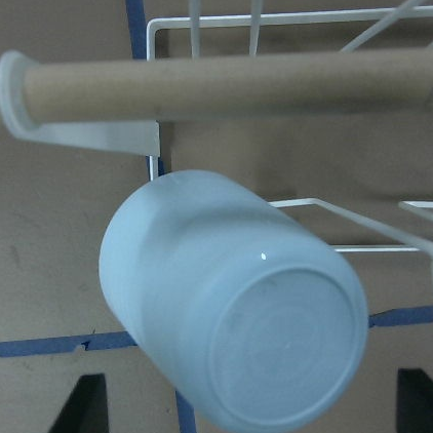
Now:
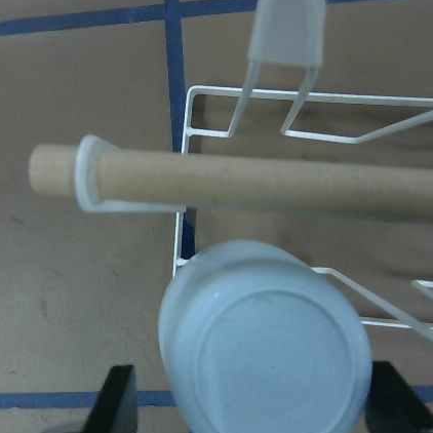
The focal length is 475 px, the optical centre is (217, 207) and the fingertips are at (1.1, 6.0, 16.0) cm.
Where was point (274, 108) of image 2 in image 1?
[241, 35]
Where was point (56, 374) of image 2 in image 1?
[35, 320]
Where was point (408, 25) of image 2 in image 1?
out of view
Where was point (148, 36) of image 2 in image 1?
out of view
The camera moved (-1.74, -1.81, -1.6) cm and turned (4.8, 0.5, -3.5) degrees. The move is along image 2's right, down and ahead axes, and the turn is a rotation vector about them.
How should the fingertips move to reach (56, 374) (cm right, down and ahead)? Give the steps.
Match in image 1: (35, 320)
Lens distortion: small
Without the rotation = (35, 320) rotated by (-4.8, -0.5, 3.5) degrees = (18, 352)
Parallax in x = 18 − 56 = -38 px
Pixels from centre = 18 − 217 = -199 px
Depth = (focal length × move right − pixels from centre × move ahead) ÷ parallax = (475 × (-1.74) − (-199) × (-1.6)) ÷ (-38) = (-826.5 − 318.4) ÷ (-38) = -1144.9 ÷ (-38) = 30.1 cm
Right of the camera = (x − centre x) × depth ÷ focal length = (56 − 217) × 30.1 ÷ 475 = -10.2 cm
Down from the camera = (y − centre y) × depth ÷ focal length = (374 − 207) × 30.1 ÷ 475 = 10.6 cm
Offset = (right, down, depth) − fingertips = (-10.2, 10.6, 30.1) − (1.1, 6.0, 16.0) = (-11.3, 4.6, 14.1) cm
Would the fingertips close on that exact spot? no
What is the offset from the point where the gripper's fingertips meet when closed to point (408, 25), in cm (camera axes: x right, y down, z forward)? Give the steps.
Match in image 1: out of view, so can't triangulate
Estimated depth ≈ 28.1 cm
Right of the camera = (x − centre x) × depth ÷ focal length = (408 − 217) × 28.1 ÷ 475 = 11.3 cm
Down from the camera = (y − centre y) × depth ÷ focal length = (25 − 207) × 28.1 ÷ 475 = -10.8 cm
Offset = (right, down, depth) − fingertips = (11.3, -10.8, 28.1) − (1.1, 6.0, 16.0) = (10.2, -16.8, 12.1) cm
Would the fingertips close on that exact spot? no
